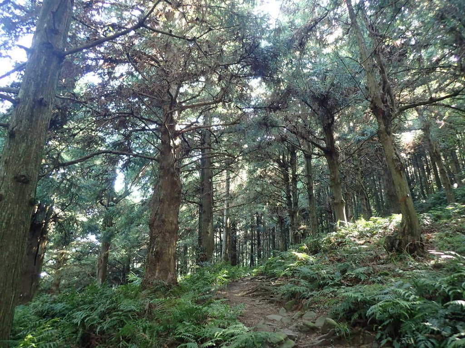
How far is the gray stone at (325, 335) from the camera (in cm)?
387.7
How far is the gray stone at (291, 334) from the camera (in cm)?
406.4
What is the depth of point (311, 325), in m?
4.305
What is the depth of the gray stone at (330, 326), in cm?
407.8
